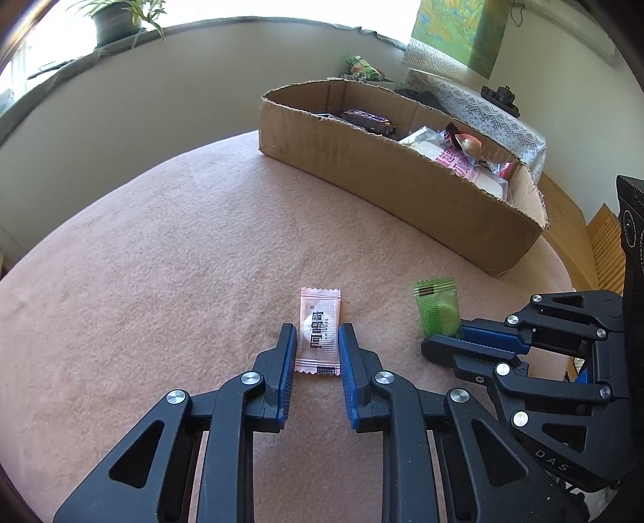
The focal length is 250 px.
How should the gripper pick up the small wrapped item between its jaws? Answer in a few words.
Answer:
Gently, by its sides, without crushing it
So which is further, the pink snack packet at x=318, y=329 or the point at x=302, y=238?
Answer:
the point at x=302, y=238
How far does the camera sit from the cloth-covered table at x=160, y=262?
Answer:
Close to 14.2 cm.
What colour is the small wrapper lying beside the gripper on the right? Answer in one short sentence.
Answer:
The wrapper is green.
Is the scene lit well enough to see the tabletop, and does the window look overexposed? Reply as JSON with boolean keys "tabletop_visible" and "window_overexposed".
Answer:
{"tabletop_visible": true, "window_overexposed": true}
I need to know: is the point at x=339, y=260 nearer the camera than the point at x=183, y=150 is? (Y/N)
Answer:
Y.
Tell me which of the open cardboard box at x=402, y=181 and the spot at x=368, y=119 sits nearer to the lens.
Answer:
That would be the open cardboard box.
